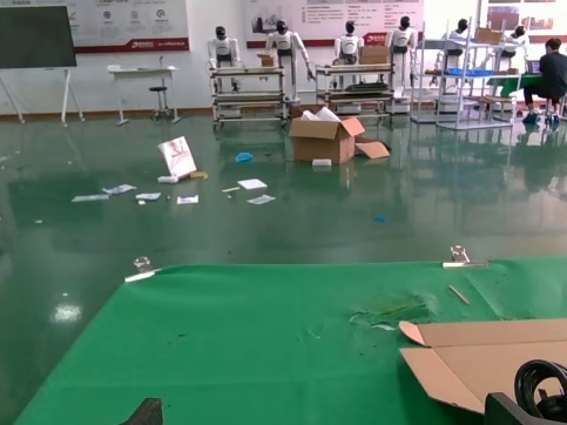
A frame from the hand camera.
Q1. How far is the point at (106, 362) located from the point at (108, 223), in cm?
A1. Approx. 258.7 centimetres.

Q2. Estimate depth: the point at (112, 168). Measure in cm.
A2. Approx. 422.0 centimetres.

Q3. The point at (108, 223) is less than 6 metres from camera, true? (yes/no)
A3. Yes.

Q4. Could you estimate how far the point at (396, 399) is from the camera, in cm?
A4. Approx. 48.8 centimetres.

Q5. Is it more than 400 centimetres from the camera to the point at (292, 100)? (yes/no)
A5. Yes.

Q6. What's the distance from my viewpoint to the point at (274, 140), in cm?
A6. Approx. 514.3 centimetres.

